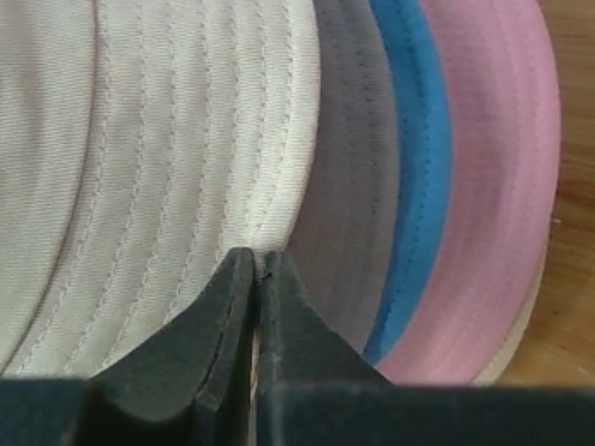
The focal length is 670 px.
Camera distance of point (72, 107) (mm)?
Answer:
That's 144mm.
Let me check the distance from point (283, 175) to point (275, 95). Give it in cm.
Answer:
It comes to 1.9cm.
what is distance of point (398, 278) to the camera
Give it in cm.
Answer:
It's about 18.4cm away.
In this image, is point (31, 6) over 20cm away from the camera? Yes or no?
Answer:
no
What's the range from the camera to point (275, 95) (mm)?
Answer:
I'd estimate 153mm.
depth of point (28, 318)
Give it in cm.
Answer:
Its depth is about 14.3cm.
